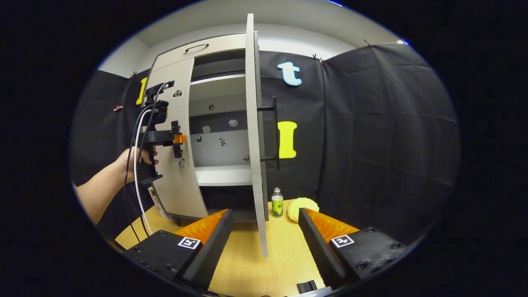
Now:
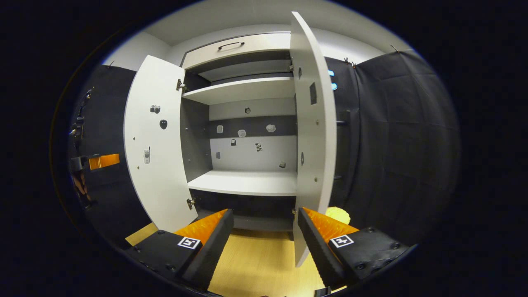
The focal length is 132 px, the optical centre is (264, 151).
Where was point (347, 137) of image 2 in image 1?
[312, 129]
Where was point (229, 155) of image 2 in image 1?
[196, 150]
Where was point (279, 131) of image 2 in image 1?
[240, 126]
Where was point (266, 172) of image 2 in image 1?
[231, 165]
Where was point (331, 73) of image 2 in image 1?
[297, 69]
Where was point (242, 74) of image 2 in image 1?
[208, 73]
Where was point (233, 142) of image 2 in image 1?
[199, 139]
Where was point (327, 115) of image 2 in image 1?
[247, 101]
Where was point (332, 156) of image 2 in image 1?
[254, 135]
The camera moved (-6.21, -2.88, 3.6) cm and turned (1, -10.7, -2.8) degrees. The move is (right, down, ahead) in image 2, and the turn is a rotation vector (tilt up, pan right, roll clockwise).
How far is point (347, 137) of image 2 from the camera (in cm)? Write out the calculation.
In image 1: (312, 129)
Lens distortion: too large to triangulate
Depth by eye ≈ 73.8 cm
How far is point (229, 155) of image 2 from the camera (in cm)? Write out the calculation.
In image 1: (196, 150)
Lens distortion: too large to triangulate
Depth by eye ≈ 72.0 cm
